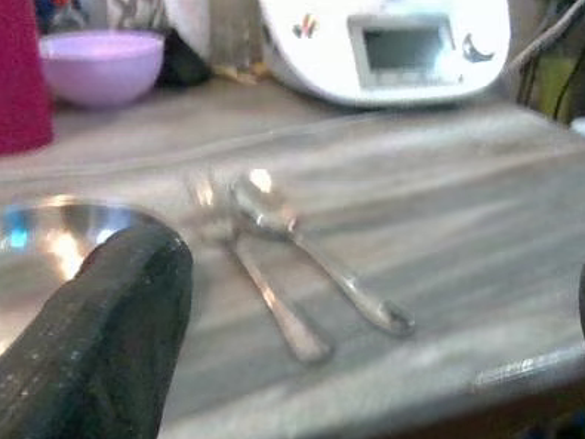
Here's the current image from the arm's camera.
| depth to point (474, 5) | 0.678 m. |
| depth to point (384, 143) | 0.567 m. |
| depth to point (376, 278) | 0.358 m. |
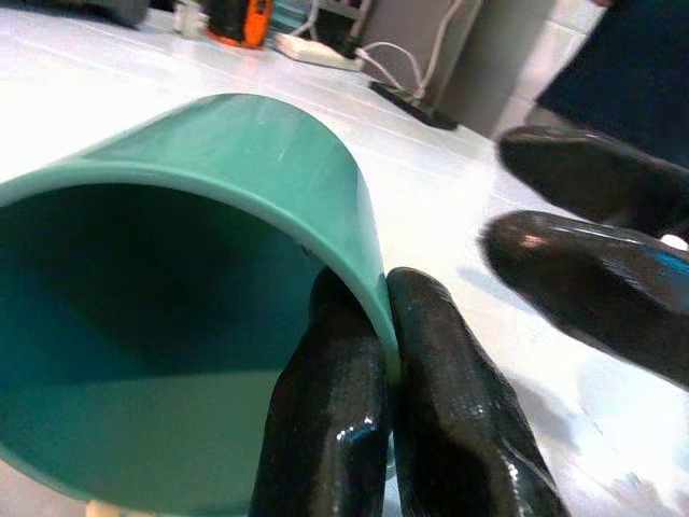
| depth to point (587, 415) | 0.199 m. |
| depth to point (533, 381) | 0.207 m. |
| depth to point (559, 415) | 0.193 m. |
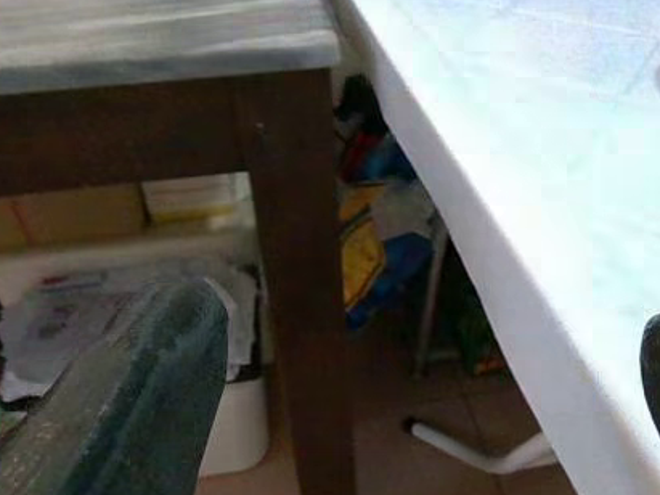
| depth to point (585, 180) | 0.243 m. |
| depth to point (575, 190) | 0.237 m. |
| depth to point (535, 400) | 0.190 m. |
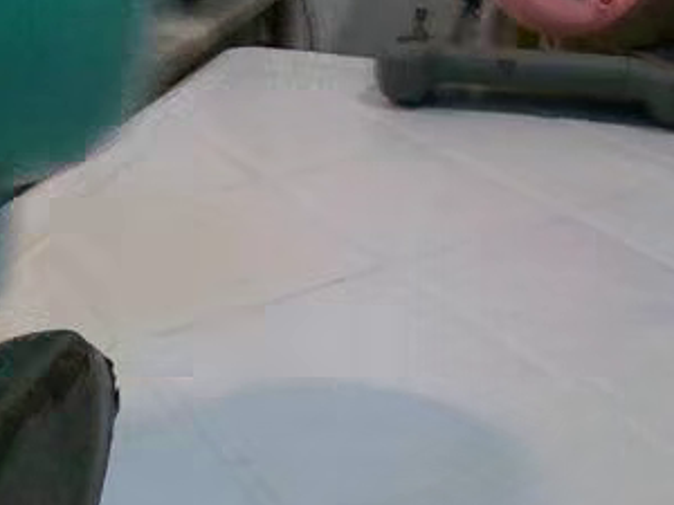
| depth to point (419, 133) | 0.516 m. |
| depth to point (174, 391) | 0.267 m. |
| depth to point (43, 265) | 0.342 m. |
